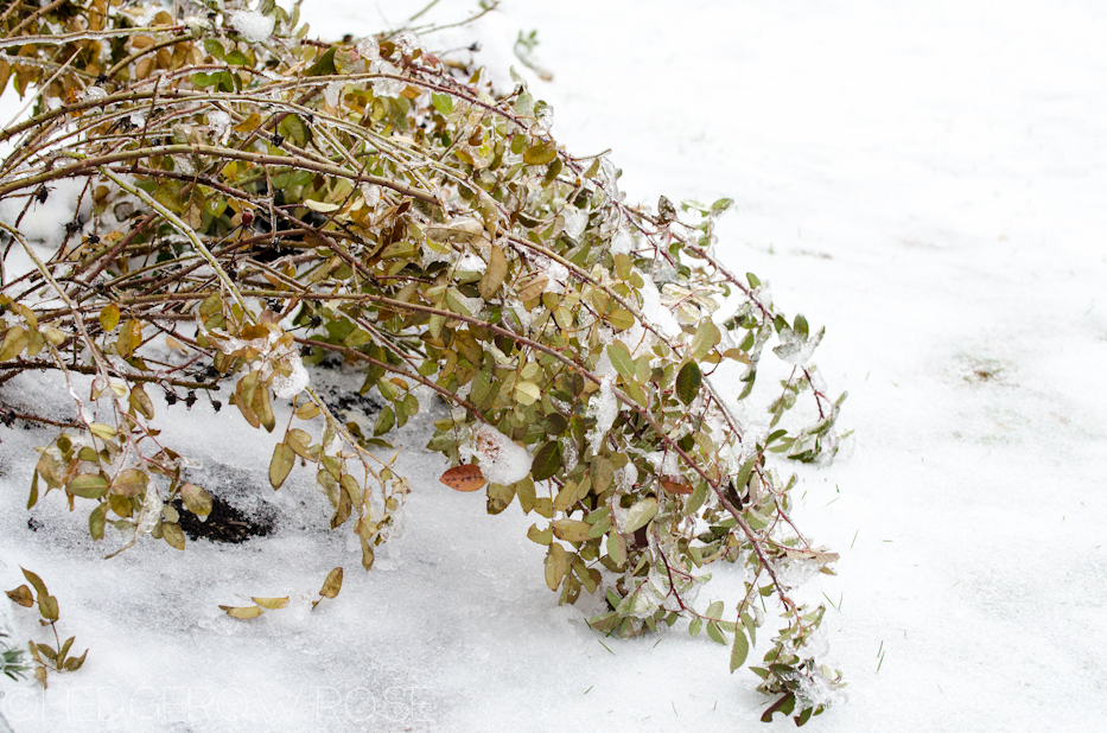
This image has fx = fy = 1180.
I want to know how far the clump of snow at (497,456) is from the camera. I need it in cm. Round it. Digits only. 92
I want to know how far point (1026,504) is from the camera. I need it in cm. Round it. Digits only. 125
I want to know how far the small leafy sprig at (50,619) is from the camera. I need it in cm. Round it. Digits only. 87
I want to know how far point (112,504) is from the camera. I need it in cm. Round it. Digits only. 82
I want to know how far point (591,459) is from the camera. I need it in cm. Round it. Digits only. 91
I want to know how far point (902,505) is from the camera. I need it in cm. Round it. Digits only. 124
